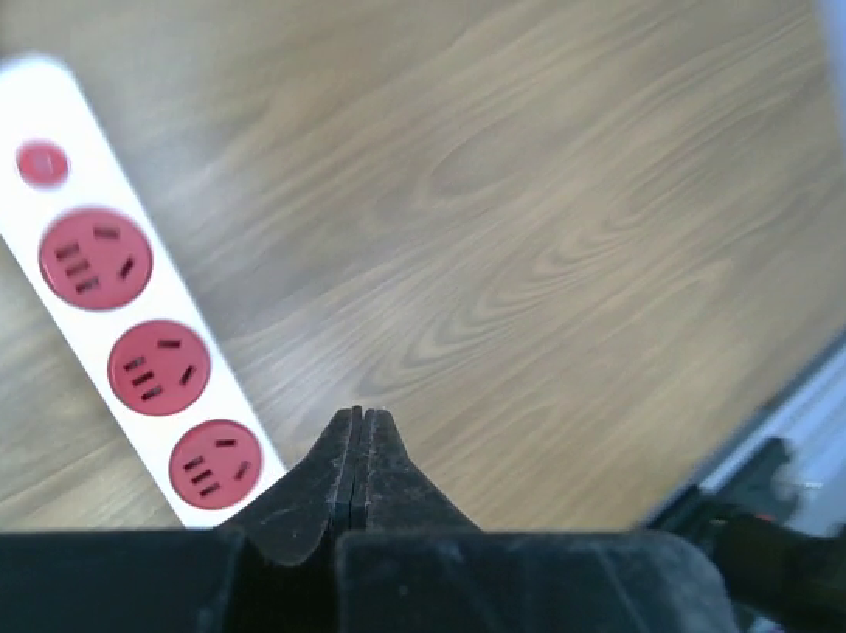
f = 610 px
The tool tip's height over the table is 136 mm.
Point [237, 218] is 0 mm above the table.
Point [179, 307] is 30 mm above the table.
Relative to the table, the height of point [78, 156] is 31 mm.
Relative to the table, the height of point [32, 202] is 31 mm.
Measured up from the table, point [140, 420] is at 29 mm.
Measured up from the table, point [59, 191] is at 31 mm.
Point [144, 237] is 32 mm above the table.
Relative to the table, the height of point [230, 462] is 31 mm.
